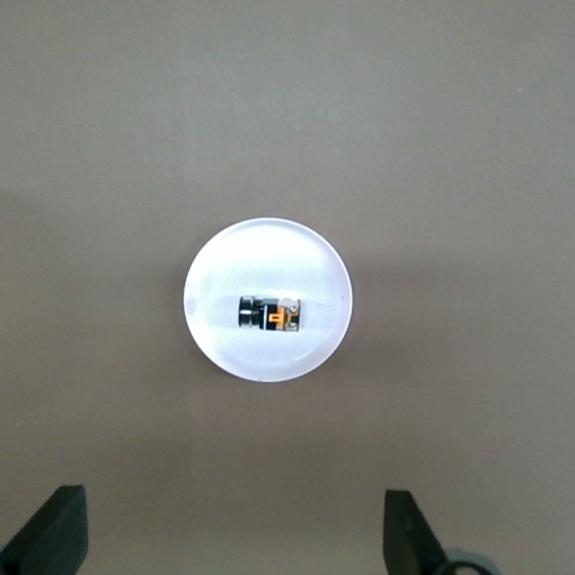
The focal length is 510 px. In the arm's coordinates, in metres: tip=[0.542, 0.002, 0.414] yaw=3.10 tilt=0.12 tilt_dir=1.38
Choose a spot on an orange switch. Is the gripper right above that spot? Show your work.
Orange switch: pixel (271, 314)
Spot straight below the gripper: (266, 284)
Gap right in the picture ≈ 0.005 m
Gap up in the picture ≈ -0.028 m
Picture right, in the arm's axes = (cos(yaw), sin(yaw)) = (cos(3.10), sin(3.10)) = (-0.999, 0.042)
Picture up, in the arm's axes = (-sin(yaw), cos(yaw)) = (-0.042, -0.999)
Move = gap right × picture right + gap up × picture up = 0.005 × (-0.999, 0.042) + (-0.028) × (-0.042, -0.999) = (-0.004, 0.028) m
New position = tip + move = (0.542, 0.002) + (-0.004, 0.028) = (0.538, 0.030) m
Distance to move = √((-0.004)² + 0.028²) = 0.028 m
Lined up (within 0.02 m)? 0.028 ≥ 0.02, so no
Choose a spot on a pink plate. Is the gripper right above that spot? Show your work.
Pink plate: pixel (212, 335)
Spot straight below the gripper: (266, 284)
Gap right in the picture ≈ -0.063 m
Gap up in the picture ≈ -0.059 m
Picture right, in the arm's axes = (cos(yaw), sin(yaw)) = (cos(3.10), sin(3.10)) = (-0.999, 0.042)
Picture up, in the arm's axes = (-sin(yaw), cos(yaw)) = (-0.042, -0.999)
Move = gap right × picture right + gap up × picture up = -0.063 × (-0.999, 0.042) + (-0.059) × (-0.042, -0.999) = (0.065, 0.056) m
New position = tip + move = (0.542, 0.002) + (0.065, 0.056) = (0.607, 0.058) m
Distance to move = √(0.065² + 0.056²) = 0.086 m
Lined up (within 0.02 m)? 0.086 ≥ 0.02, so no
